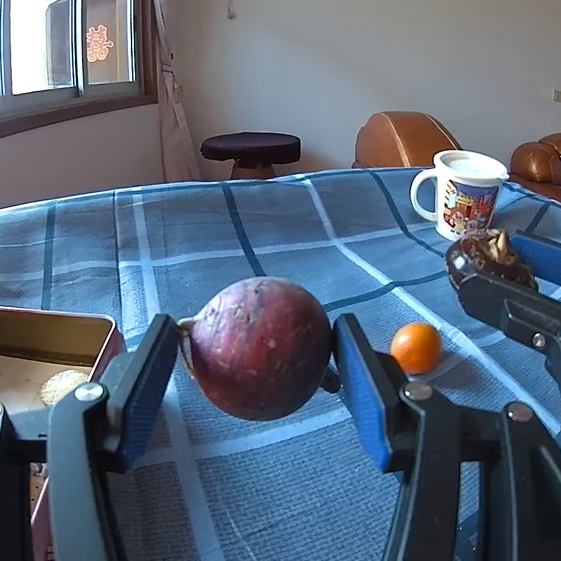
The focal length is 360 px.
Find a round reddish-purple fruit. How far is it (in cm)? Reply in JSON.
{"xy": [258, 347], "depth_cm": 10.2}
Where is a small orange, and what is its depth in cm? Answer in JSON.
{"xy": [415, 347], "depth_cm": 20.7}
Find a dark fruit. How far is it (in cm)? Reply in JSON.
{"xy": [488, 263], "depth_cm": 11.9}
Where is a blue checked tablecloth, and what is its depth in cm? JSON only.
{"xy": [206, 240], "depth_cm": 37.1}
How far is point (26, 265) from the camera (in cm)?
31.6
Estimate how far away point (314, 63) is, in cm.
225.1
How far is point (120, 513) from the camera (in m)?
0.13
